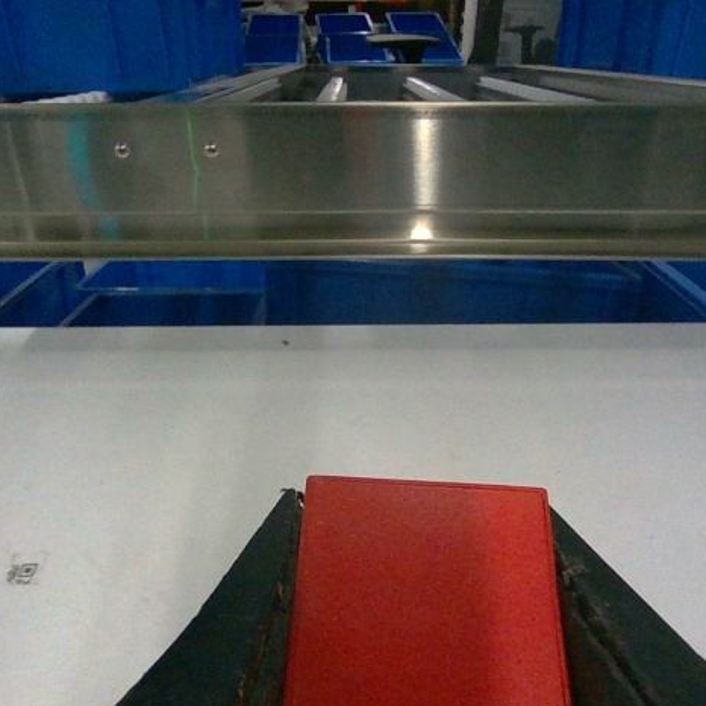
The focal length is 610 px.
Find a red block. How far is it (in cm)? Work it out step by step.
Pixel: (427, 617)
Edges: (294, 602), (558, 602)
Size in the image = 558 - 294 = 264 px
True size ~ 3.2 cm
Distance from the camera = focal length * true size / size in the image = 610 * 3.2 / 264 = 7.4 cm
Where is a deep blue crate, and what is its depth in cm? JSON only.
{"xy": [31, 46], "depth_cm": 77.5}
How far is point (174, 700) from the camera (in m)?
0.061
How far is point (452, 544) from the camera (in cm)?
8.0
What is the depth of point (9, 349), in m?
0.475
